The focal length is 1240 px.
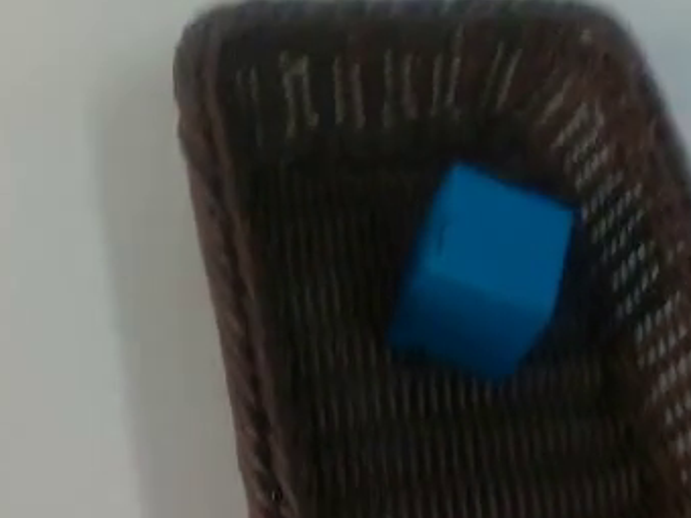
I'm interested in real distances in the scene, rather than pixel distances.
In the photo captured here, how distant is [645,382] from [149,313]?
194 millimetres

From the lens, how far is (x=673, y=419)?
0.465 m

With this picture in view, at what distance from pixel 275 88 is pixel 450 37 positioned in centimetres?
7.4

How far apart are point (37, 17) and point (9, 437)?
0.200 metres

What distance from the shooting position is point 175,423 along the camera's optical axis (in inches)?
18.15

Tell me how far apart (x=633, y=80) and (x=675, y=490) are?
166 millimetres

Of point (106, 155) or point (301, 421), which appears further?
point (106, 155)

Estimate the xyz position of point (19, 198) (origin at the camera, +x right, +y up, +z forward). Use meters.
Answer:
(-0.130, 0.024, 0.501)

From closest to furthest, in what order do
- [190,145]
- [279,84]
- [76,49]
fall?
1. [190,145]
2. [279,84]
3. [76,49]

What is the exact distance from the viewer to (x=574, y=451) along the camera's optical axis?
1.550 ft

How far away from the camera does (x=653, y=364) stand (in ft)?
1.563

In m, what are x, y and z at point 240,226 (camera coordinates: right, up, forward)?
(-0.036, 0.011, 0.427)

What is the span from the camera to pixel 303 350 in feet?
1.557

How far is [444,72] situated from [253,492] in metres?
0.213

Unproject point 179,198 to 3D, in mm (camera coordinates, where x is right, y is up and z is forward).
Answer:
(-68, 25, 516)

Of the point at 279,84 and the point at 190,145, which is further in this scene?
the point at 279,84

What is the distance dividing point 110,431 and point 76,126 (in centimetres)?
14.0

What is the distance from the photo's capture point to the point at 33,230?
0.495 meters

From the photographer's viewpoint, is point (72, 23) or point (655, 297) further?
point (72, 23)

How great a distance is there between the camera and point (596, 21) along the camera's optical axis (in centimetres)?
52.0

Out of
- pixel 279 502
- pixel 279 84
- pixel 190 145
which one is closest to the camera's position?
pixel 279 502

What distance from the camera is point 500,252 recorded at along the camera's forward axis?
0.444 m

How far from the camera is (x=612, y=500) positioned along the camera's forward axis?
1.523 ft
